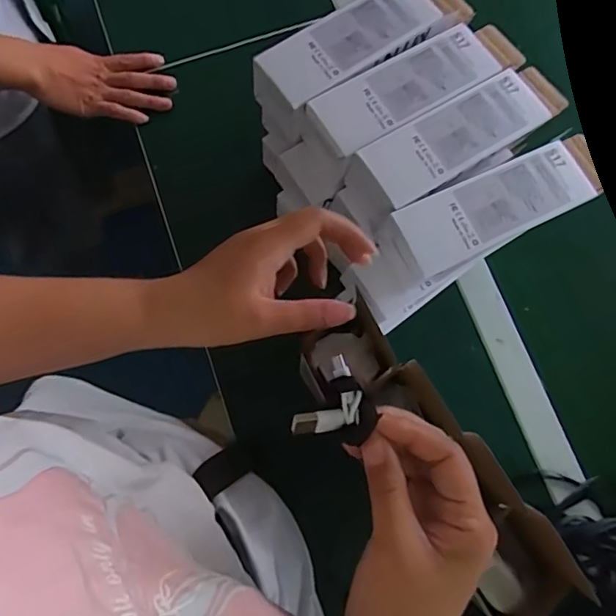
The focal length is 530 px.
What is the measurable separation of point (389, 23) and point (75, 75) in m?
0.38

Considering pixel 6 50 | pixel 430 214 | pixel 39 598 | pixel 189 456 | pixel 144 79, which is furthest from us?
pixel 144 79

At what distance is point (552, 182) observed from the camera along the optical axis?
17.76 inches

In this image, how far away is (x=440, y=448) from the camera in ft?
0.89

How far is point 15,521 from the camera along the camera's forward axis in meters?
0.17

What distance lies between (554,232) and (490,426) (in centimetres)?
22.5

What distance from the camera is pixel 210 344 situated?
13.47 inches

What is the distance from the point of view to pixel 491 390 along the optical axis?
0.59 meters

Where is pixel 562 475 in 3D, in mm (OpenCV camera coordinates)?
(268, 176, 556)

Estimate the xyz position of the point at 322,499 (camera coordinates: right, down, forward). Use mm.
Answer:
(12, 163, 452)

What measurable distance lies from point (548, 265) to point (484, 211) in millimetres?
198

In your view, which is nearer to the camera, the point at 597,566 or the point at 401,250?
the point at 401,250

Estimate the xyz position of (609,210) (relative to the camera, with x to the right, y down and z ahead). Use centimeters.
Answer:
(31.7, -10.3, 55.6)

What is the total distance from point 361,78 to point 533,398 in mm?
383

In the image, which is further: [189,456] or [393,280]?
[393,280]

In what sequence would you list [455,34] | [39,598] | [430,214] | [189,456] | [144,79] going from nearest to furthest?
[39,598] < [189,456] < [430,214] < [455,34] < [144,79]

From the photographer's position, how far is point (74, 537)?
0.18m

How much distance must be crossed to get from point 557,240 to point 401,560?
0.44m

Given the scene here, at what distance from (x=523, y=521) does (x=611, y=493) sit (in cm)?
24.4

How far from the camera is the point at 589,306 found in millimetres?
587

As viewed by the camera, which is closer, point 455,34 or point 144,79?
point 455,34

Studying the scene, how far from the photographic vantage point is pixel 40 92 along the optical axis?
2.003 feet

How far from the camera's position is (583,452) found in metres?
0.57
